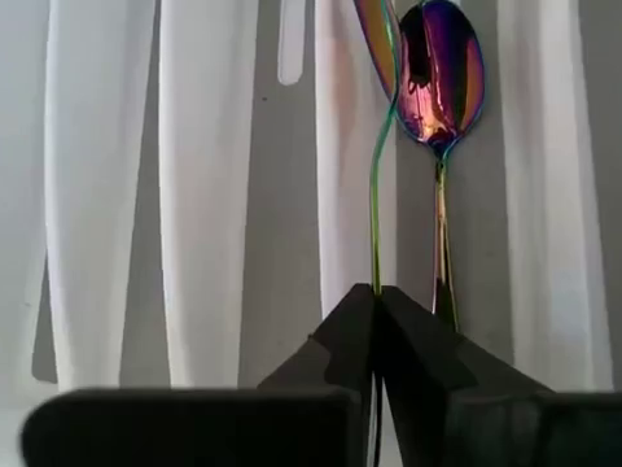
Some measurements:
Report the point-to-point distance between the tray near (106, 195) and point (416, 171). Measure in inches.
Roughly 5.3 inches.
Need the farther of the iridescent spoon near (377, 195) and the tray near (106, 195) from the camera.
The tray.
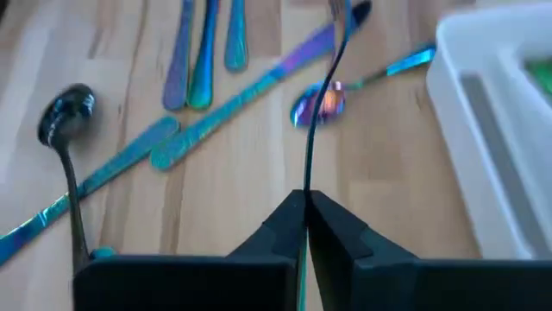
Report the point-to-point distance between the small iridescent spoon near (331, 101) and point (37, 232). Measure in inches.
Roughly 9.5 inches.
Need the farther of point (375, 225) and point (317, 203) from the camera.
Point (375, 225).
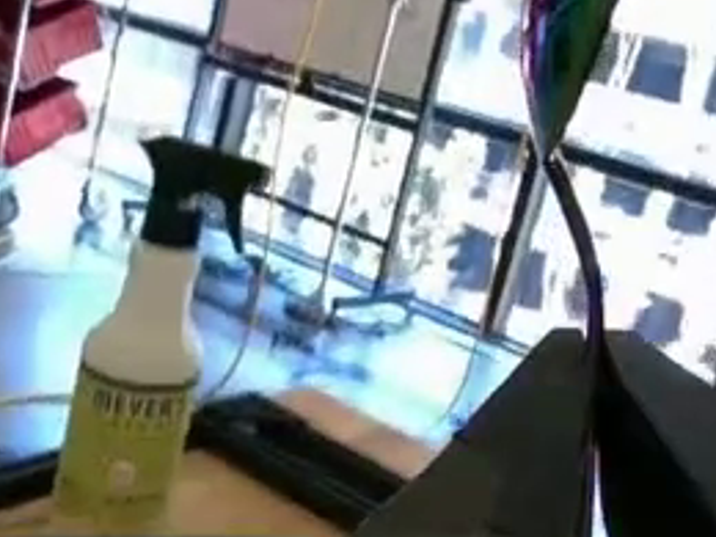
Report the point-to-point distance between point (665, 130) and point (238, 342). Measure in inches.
Roughly 65.1 inches.
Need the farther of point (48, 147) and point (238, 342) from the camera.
Point (48, 147).
